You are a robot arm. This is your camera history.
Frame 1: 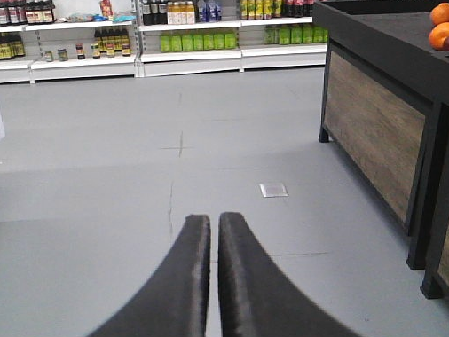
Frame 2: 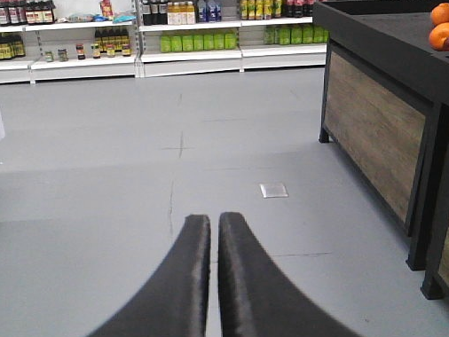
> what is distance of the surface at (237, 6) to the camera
around 402 centimeters
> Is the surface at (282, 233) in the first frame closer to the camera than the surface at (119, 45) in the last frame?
yes
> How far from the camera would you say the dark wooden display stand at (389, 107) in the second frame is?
around 159 centimeters
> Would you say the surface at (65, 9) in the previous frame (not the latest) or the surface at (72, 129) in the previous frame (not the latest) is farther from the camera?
the surface at (65, 9) in the previous frame (not the latest)
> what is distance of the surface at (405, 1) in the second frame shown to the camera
around 221 centimeters
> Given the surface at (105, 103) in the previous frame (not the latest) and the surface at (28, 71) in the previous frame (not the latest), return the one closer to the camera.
the surface at (105, 103) in the previous frame (not the latest)
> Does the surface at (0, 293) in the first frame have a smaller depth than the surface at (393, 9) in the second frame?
yes
